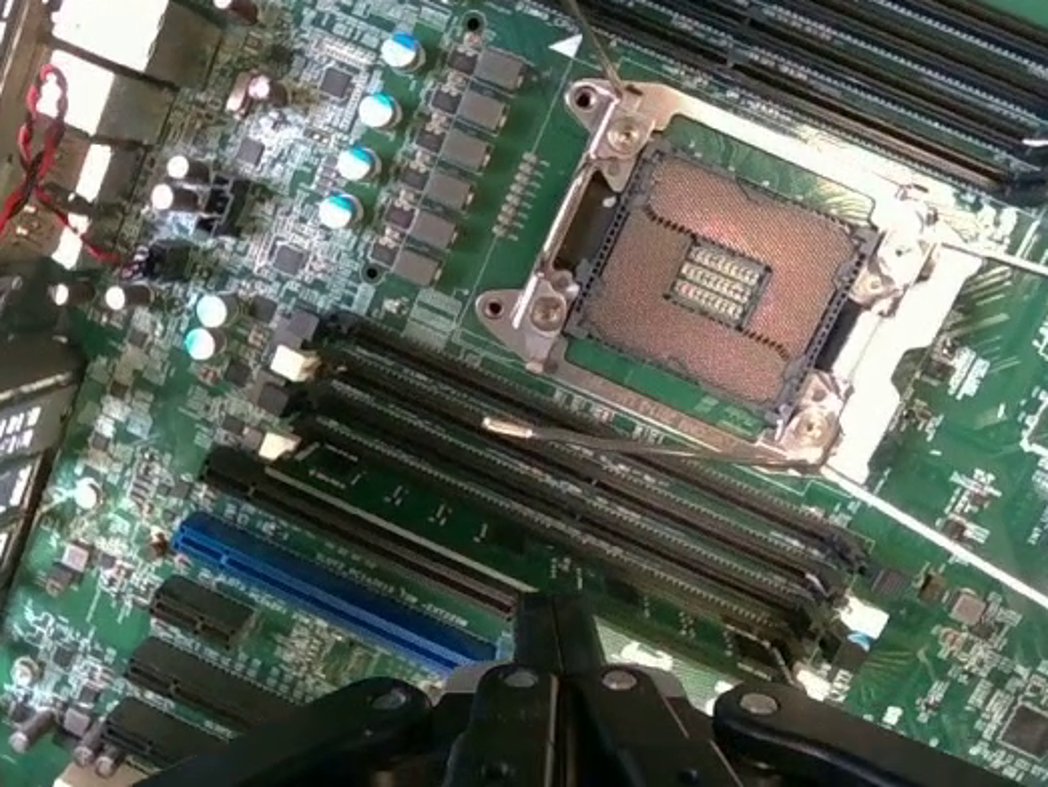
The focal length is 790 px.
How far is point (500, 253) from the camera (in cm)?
20.0
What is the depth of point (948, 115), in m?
0.181
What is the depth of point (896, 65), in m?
0.183
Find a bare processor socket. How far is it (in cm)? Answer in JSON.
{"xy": [713, 278], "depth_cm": 19.5}
